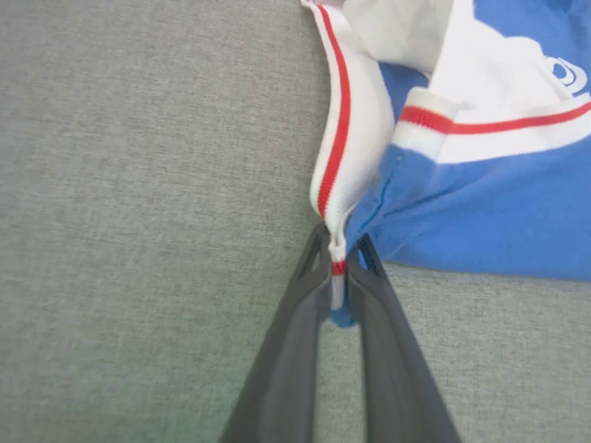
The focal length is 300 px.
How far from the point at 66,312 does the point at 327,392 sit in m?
0.099

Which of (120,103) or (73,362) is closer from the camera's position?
(73,362)

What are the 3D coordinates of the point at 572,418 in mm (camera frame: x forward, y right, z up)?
(118, 120, -87)

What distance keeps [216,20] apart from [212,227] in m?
0.113

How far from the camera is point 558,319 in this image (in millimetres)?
129

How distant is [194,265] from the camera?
0.123m

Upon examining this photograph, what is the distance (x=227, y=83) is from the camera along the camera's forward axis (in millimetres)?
148

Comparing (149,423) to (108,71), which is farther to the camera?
(108,71)

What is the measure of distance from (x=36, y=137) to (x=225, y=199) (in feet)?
0.274

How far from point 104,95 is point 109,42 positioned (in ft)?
0.104

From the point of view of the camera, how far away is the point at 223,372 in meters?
0.115

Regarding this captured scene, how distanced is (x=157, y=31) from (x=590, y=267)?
0.246 metres

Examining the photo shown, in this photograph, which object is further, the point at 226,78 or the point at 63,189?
the point at 226,78

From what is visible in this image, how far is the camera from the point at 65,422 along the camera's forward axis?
108 millimetres

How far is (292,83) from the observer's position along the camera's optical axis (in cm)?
15.1

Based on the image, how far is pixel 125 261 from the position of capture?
12.2 cm

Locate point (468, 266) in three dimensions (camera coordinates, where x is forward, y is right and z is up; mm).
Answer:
(127, 76, -20)

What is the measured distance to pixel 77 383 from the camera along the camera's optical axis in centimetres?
11.1

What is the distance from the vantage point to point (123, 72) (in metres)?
0.145

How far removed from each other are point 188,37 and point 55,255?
117 millimetres

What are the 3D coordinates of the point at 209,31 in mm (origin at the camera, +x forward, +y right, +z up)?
(157, -45, 98)
